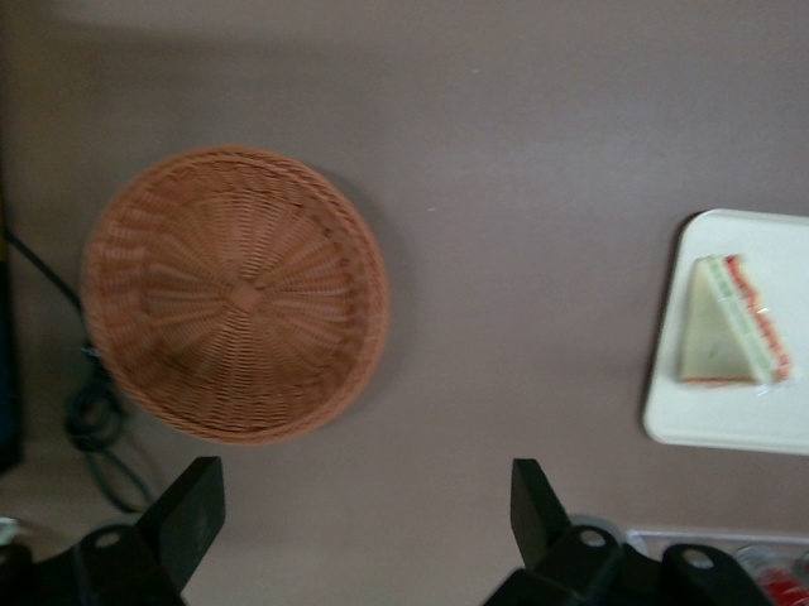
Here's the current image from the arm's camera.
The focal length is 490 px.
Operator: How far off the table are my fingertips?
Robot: 37.3 cm
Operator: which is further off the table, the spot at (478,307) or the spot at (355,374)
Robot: the spot at (355,374)
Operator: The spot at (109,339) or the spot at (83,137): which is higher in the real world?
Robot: the spot at (109,339)
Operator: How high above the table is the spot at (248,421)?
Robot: 4.1 cm
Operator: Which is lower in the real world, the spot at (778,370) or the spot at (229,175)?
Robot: the spot at (229,175)
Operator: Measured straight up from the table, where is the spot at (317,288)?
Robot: 1.6 cm
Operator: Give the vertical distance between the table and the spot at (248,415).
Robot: 3.6 cm
